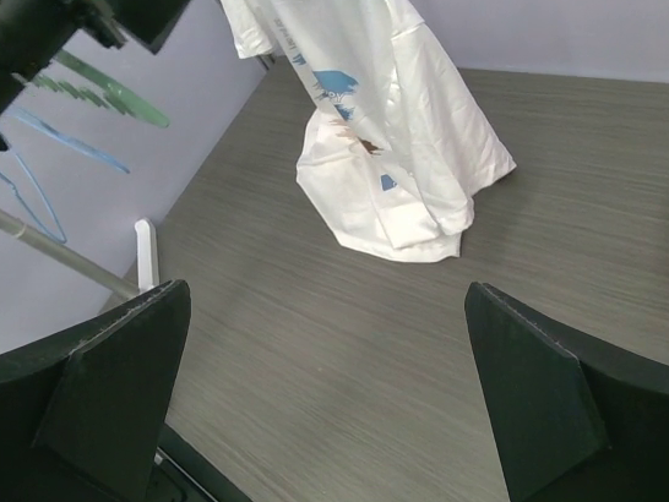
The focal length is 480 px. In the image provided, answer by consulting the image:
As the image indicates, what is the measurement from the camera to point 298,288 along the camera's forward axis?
709 millimetres

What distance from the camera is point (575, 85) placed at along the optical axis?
665mm

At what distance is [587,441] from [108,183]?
890 millimetres

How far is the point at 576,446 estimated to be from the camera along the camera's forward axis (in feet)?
0.273

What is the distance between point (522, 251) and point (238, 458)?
0.444 meters

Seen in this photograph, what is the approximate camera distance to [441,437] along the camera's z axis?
0.530m

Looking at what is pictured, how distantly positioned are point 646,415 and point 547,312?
20.46 inches

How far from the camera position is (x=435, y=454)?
52.5 cm

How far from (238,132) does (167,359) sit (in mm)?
877

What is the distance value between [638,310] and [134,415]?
21.17 inches

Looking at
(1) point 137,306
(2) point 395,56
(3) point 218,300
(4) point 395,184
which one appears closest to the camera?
(1) point 137,306

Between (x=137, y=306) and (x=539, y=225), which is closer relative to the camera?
(x=137, y=306)

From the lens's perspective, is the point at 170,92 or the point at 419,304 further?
the point at 170,92

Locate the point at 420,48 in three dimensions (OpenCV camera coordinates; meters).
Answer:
(0.071, -0.168, 0.389)

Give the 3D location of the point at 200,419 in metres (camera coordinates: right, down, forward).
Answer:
(-0.187, 0.235, 0.676)

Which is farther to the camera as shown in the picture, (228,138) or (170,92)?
(228,138)

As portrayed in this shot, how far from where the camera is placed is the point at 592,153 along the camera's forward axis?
1.989ft

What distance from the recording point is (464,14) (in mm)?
679

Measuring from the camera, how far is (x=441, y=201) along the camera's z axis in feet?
1.579

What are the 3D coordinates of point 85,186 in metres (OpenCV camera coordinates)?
(-0.424, -0.110, 0.808)

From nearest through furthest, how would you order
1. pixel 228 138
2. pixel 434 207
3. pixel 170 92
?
pixel 434 207 → pixel 170 92 → pixel 228 138

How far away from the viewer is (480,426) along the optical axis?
517mm

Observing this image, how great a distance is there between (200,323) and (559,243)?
530 millimetres
